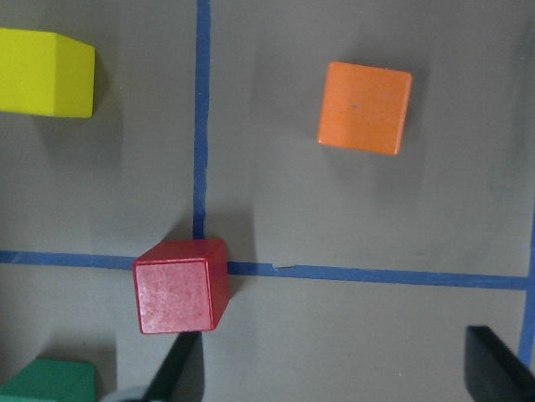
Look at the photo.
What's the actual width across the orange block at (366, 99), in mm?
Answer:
around 48 mm
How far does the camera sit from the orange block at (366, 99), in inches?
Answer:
around 9.8 in
